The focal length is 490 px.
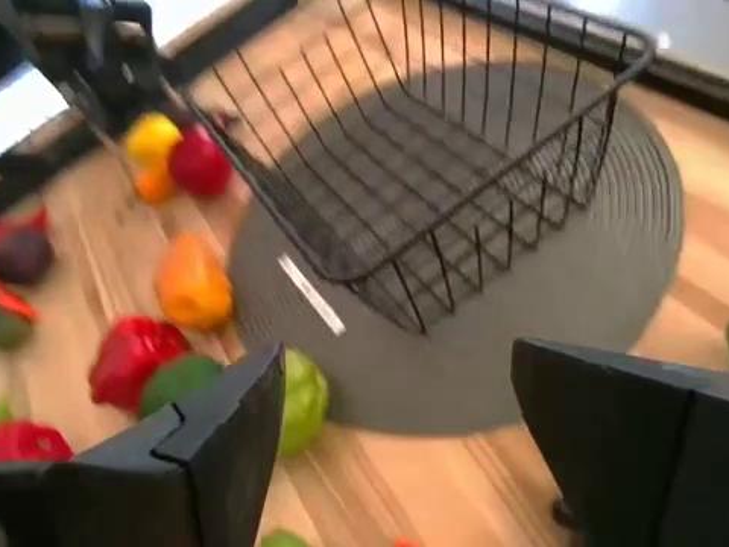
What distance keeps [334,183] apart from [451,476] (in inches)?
11.19

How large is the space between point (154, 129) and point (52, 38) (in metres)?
0.145

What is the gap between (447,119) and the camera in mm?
474

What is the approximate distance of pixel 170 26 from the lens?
0.744m

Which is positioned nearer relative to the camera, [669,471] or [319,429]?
[669,471]

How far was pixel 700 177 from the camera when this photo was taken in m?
0.356

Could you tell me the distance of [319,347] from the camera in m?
0.378

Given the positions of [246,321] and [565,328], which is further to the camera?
[246,321]

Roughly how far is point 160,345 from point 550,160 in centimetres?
34.9

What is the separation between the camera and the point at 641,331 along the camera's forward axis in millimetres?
310

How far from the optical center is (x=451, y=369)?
33.6 cm

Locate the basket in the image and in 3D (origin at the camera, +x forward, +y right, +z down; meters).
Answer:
[470,137], at (0.452, 0.096, -0.124)

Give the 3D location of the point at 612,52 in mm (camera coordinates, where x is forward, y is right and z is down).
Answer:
(444, 223, -199)

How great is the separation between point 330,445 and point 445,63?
402 mm

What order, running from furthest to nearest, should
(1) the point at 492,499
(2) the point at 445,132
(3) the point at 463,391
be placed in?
(2) the point at 445,132, (3) the point at 463,391, (1) the point at 492,499

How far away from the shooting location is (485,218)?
39.8 cm

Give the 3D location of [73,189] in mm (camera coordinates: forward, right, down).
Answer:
(619, -373, -108)

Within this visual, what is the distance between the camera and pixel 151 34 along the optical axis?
0.501 meters
